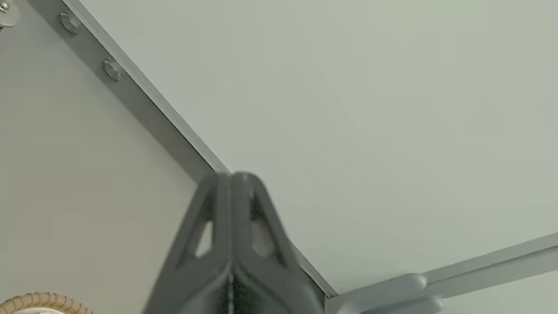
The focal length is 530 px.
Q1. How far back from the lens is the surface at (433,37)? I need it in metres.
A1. 0.740 m

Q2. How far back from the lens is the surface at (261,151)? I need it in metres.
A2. 0.871 m

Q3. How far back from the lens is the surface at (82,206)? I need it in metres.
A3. 0.705 m

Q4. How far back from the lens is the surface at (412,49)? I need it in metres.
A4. 0.751 m

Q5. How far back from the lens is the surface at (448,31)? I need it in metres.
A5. 0.733 m

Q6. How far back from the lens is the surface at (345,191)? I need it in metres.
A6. 0.896 m

